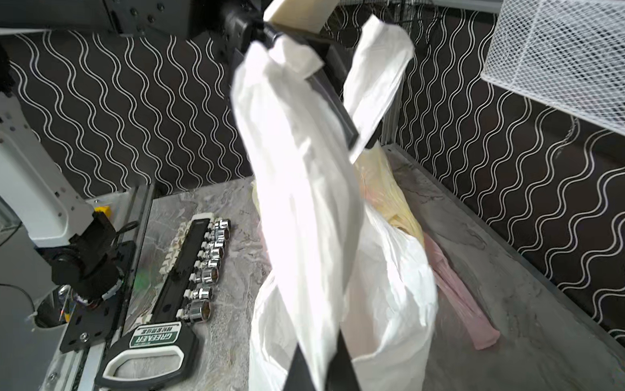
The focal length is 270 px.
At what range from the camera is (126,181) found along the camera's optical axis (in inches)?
28.43

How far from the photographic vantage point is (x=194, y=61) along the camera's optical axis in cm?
61.3

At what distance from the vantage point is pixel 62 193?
15.61 inches

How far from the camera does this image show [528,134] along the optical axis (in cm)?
48.4

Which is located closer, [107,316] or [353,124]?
[353,124]

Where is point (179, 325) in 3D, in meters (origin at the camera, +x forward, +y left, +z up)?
(0.447, 0.209, -0.190)

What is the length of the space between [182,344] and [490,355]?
462 millimetres

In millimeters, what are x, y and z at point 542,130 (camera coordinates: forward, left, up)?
(459, -413, 108)

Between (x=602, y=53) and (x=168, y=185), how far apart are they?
86.8cm

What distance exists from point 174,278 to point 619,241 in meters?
0.733

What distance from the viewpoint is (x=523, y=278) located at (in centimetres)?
49.0

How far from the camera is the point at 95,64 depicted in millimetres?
561

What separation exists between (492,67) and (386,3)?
1.325ft

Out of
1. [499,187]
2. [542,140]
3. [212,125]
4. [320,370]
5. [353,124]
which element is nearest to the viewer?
[320,370]

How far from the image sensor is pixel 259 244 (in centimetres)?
58.4

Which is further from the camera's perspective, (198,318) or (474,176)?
(474,176)

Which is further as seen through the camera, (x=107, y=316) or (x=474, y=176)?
(x=474, y=176)

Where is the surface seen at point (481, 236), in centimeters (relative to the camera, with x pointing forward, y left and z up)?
(56.7, -36.3, -7.9)

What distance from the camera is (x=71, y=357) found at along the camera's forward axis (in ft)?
1.431

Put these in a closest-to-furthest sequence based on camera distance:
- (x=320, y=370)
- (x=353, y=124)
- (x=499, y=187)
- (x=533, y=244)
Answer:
(x=320, y=370)
(x=353, y=124)
(x=533, y=244)
(x=499, y=187)

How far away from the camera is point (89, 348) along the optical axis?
1.482ft

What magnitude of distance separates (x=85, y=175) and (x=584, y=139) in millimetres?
1029

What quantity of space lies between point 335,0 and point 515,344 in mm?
506
